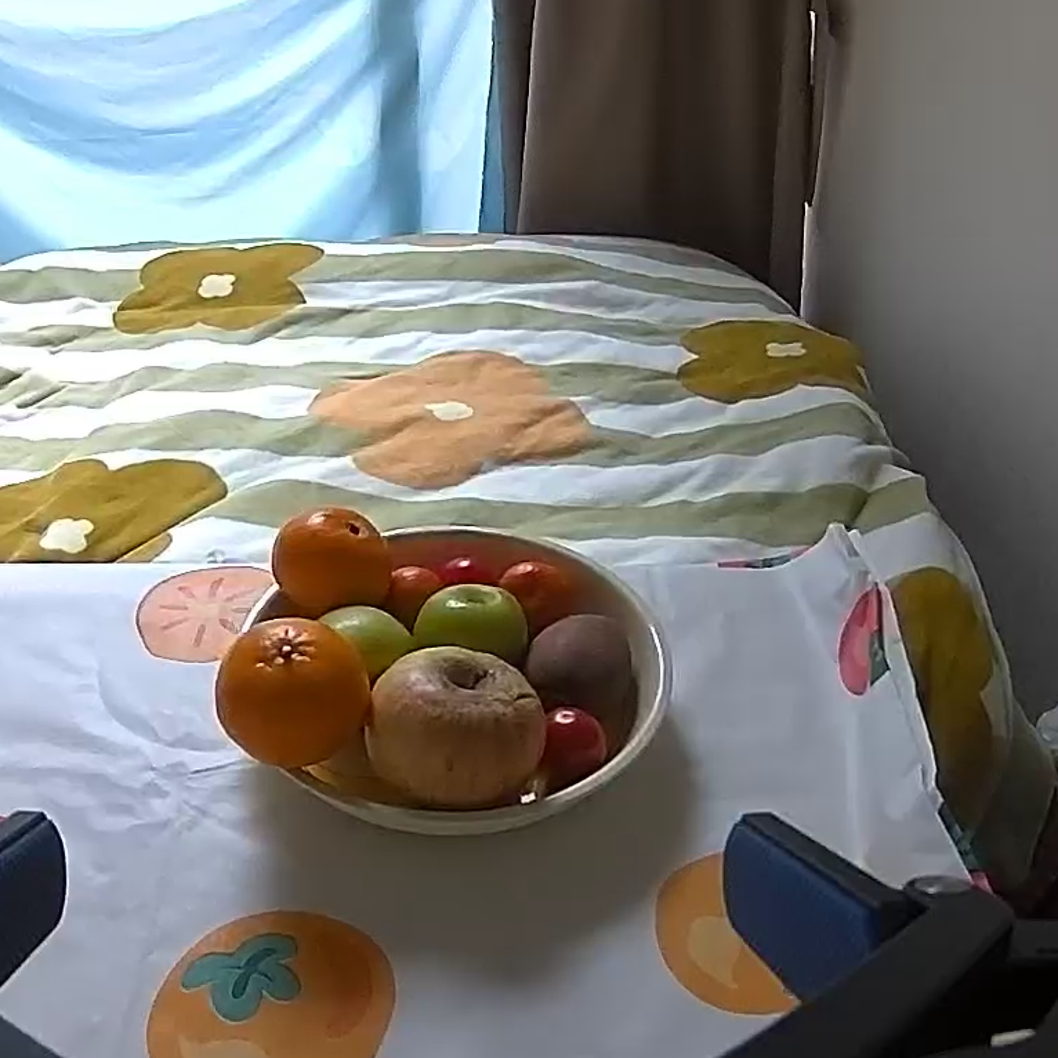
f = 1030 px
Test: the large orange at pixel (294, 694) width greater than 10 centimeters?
no
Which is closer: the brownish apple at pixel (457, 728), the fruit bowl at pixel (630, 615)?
It's the brownish apple.
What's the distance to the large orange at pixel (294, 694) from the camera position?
40.1 centimeters.
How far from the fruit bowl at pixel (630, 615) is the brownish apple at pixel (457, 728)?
The distance is about 14.3 centimeters.
